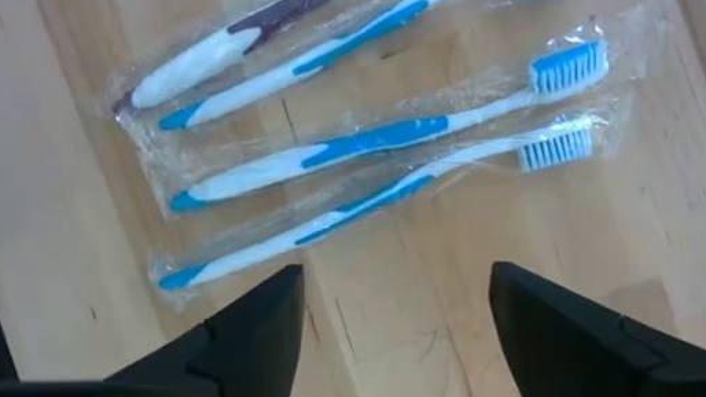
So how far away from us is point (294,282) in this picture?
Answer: Around 0.093 m
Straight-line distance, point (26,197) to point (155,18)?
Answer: Around 0.095 m
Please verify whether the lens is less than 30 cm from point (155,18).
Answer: Yes
